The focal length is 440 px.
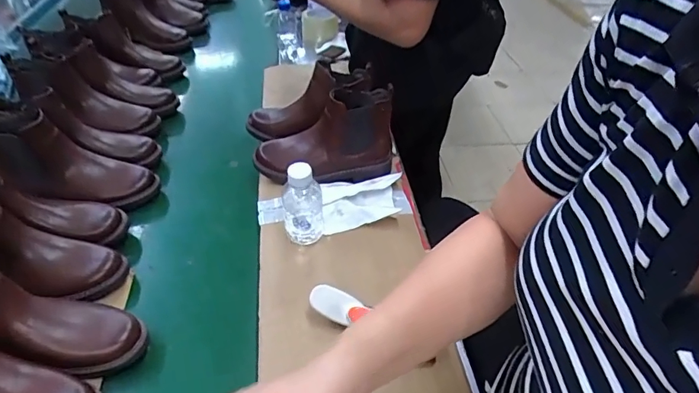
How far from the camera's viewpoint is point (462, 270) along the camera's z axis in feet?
1.19

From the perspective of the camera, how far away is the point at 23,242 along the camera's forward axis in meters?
0.59

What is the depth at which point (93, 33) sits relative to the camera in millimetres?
977

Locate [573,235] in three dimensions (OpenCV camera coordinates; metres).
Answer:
(0.132, 0.023, 0.261)

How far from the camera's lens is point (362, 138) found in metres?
0.73

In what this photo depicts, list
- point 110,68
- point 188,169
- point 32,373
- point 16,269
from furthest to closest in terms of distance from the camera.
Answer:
point 110,68 > point 188,169 > point 16,269 > point 32,373

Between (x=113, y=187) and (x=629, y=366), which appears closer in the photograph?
(x=629, y=366)

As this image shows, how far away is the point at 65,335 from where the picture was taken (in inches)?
20.49

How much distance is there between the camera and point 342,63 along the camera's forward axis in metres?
1.10

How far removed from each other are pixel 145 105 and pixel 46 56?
18.1cm

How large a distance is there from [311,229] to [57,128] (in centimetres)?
43.4

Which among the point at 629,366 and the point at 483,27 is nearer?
the point at 629,366

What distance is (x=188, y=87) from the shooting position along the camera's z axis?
3.595 ft

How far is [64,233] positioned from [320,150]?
0.40 meters

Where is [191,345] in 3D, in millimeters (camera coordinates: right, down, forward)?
(-207, 194, 578)

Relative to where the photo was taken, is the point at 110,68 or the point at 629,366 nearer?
the point at 629,366

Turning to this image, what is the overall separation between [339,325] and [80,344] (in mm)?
306

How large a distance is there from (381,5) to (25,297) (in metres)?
0.68

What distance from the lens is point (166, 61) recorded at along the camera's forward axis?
41.66 inches

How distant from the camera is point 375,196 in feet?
2.43

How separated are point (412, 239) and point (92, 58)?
0.72m

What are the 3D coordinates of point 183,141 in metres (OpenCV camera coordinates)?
(-0.350, -0.116, 0.936)

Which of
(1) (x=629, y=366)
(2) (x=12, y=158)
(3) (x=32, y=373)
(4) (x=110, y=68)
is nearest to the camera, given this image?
(1) (x=629, y=366)
